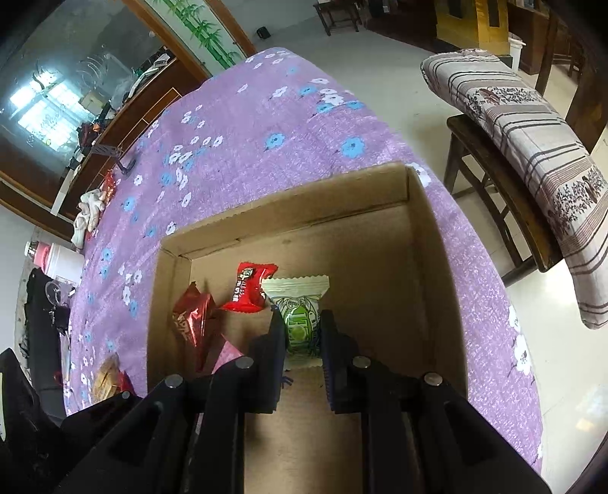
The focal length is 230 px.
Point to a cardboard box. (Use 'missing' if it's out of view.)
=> <436, 266>
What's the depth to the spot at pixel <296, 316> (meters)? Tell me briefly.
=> 0.109 m.
